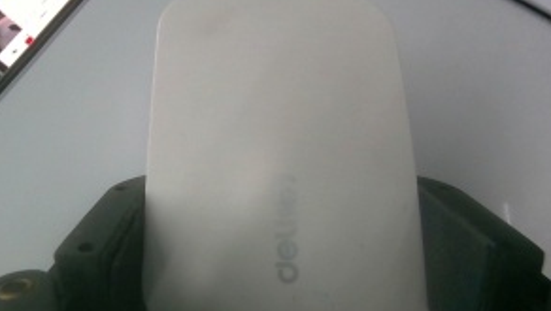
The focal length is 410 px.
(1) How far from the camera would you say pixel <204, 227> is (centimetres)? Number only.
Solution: 8.6
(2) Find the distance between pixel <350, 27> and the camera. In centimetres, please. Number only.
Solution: 10.7
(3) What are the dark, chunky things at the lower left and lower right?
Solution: Gripper fingers or jaws
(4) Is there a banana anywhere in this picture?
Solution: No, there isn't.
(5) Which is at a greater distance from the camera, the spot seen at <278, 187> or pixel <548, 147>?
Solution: pixel <548, 147>
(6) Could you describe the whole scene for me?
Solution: A pale, flat object with rounded corners and faint grey lettering fills the middle of the view, between two dark gripper jaws. Behind it is a plain grey surface, with the edge of what looks like a screen in the top left corner and a thin dark line at the top right.
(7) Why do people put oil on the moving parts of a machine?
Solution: Oil reduces friction, so the parts move smoothly and wear out more slowly.
